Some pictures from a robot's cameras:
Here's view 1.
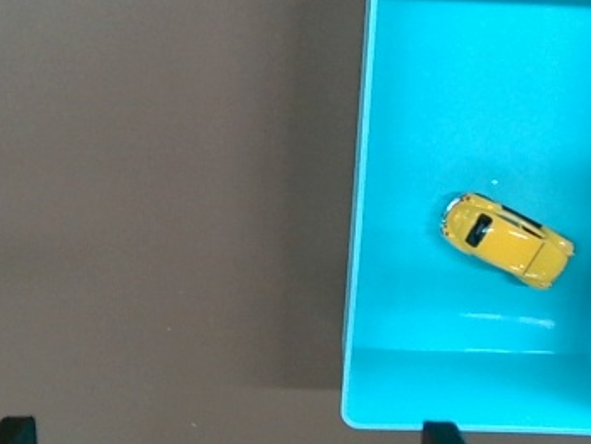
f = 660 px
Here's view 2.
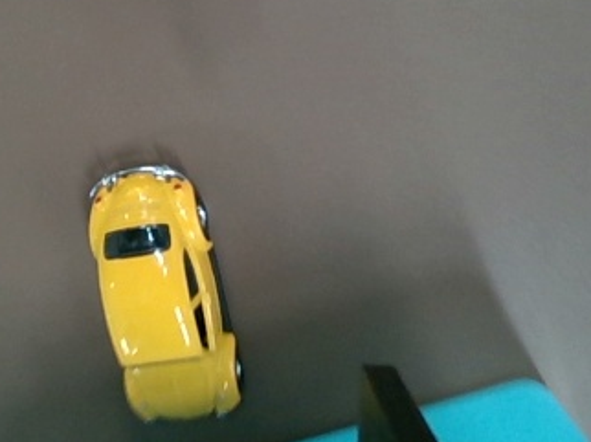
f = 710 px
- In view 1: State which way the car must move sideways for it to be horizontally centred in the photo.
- Left
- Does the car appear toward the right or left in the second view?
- Left
